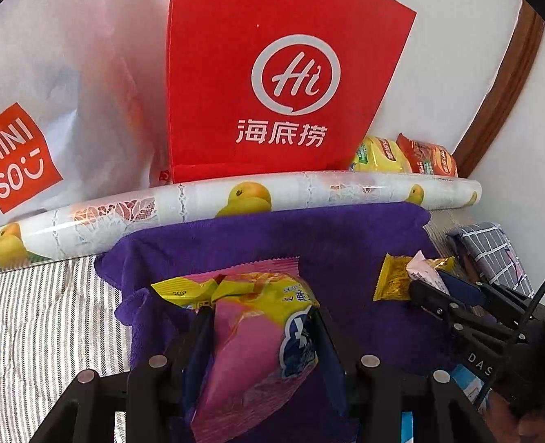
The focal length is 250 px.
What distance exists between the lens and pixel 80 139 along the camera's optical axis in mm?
150

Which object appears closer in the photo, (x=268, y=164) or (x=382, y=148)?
(x=268, y=164)

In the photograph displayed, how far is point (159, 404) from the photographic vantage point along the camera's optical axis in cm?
5.0

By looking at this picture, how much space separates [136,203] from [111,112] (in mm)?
85

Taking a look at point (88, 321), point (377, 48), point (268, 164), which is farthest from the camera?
point (268, 164)

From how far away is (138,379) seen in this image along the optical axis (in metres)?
0.056

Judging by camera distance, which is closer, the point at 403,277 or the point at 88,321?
the point at 88,321

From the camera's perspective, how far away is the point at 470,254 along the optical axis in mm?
300

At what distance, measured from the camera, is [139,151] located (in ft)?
0.733

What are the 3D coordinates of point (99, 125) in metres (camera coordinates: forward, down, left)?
(0.160, -0.085, 0.140)

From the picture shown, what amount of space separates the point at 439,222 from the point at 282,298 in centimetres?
40.6

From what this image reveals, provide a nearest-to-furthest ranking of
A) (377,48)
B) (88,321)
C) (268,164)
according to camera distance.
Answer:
1. (88,321)
2. (377,48)
3. (268,164)

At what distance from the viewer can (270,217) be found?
24.0 centimetres

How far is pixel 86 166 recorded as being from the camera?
0.557 ft

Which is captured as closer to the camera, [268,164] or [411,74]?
[268,164]

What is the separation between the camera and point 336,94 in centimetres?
22.5

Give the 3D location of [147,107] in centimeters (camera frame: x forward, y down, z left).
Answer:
(25.5, -14.3, 14.8)

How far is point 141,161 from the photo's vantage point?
0.232 m

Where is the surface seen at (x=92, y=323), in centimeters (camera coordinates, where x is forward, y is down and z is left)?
(16.3, 8.4, 15.7)

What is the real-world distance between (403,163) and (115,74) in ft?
1.436

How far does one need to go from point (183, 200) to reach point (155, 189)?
0.028 metres

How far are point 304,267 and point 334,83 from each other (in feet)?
0.607

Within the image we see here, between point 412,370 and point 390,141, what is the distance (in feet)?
1.224
